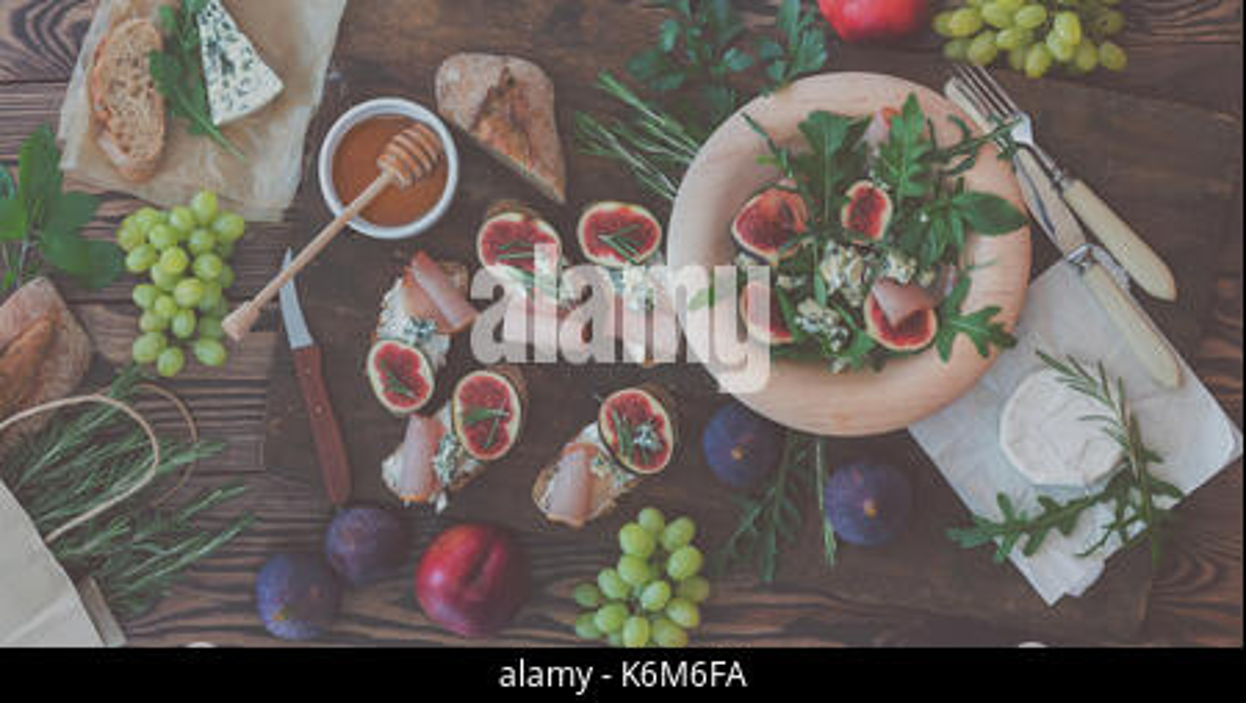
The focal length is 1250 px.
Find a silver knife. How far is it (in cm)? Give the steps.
Pixel: (1084, 256)
Opposite edges: (953, 78), (1178, 386)
Apparent size = √((1178 - 953)² + (386 - 78)²) = 381 px
Real size ≈ 21.2 cm
Depth = focal length · real size / apparent size = 1250 · 21.2 / 381 = 69.6 cm
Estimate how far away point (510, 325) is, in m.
0.733
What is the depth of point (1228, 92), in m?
0.740
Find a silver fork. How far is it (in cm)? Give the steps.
Pixel: (1072, 189)
Opposite edges: (959, 65), (1175, 297)
Apparent size = √((1175 - 959)² + (297 - 65)²) = 317 px
Real size ≈ 17.8 cm
Depth = focal length · real size / apparent size = 1250 · 17.8 / 317 = 70.2 cm
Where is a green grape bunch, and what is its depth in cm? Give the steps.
Pixel: (181, 280)
Opposite edges: (175, 375), (200, 192)
Apparent size = √((200 - 175)² + (375 - 192)²) = 185 px
Real size ≈ 11.0 cm
Depth = focal length · real size / apparent size = 1250 · 11.0 / 185 = 74.3 cm
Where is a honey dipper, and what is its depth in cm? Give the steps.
Pixel: (394, 172)
Opposite edges: (225, 333), (433, 131)
Apparent size = √((433 - 225)² + (333 - 131)²) = 290 px
Real size ≈ 16.4 cm
Depth = focal length · real size / apparent size = 1250 · 16.4 / 290 = 70.7 cm
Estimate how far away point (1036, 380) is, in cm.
70.7
